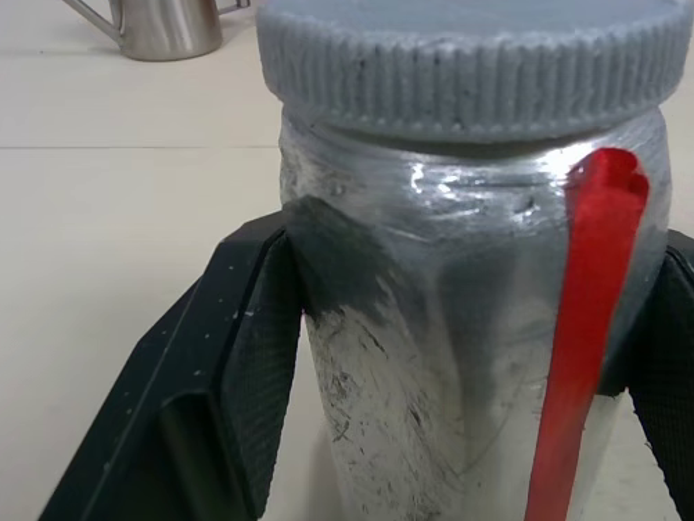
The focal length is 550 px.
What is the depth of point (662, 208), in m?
0.067
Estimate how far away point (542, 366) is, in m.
0.066
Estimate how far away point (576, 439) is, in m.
0.075
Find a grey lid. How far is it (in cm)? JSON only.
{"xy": [417, 47], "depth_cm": 5.3}
